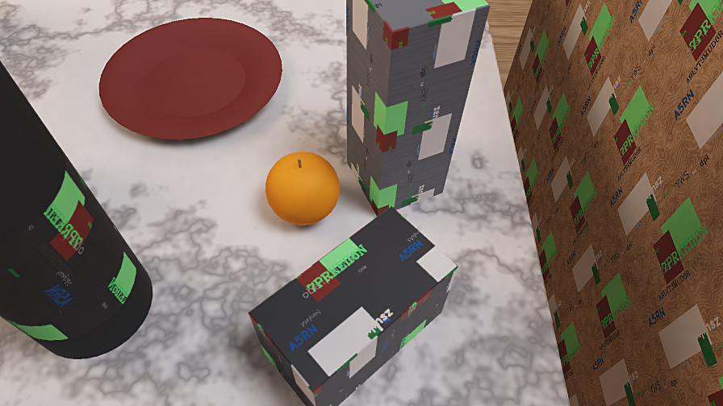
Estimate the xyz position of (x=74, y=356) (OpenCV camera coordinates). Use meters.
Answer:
(-0.208, 0.111, 0.376)

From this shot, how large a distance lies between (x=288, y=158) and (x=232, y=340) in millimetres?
149

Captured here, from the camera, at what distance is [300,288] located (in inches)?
13.03

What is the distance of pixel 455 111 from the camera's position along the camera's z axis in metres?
0.384

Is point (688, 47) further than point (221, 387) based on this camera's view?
Yes

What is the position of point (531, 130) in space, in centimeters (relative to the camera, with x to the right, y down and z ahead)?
(34.1, -14.7, 104.0)

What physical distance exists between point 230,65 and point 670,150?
19.51 inches

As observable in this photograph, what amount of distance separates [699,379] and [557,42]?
1.985ft

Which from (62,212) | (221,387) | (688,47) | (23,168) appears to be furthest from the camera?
(688,47)

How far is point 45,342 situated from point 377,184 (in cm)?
26.4

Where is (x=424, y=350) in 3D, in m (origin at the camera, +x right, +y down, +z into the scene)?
(0.048, 0.111, 0.390)

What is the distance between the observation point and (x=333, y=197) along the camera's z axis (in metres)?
0.425

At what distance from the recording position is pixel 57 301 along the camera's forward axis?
0.313m

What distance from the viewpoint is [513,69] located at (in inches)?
45.92

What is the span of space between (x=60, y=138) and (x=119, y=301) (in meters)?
0.231

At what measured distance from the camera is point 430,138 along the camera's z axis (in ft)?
1.305

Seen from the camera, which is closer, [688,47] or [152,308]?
[152,308]

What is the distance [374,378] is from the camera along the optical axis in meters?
0.378

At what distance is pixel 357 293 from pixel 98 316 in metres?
0.176

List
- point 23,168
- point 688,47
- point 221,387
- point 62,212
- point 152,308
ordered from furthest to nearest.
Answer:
1. point 688,47
2. point 152,308
3. point 221,387
4. point 62,212
5. point 23,168

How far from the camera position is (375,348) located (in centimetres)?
33.1

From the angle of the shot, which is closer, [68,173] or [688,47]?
[68,173]

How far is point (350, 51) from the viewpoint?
377 mm
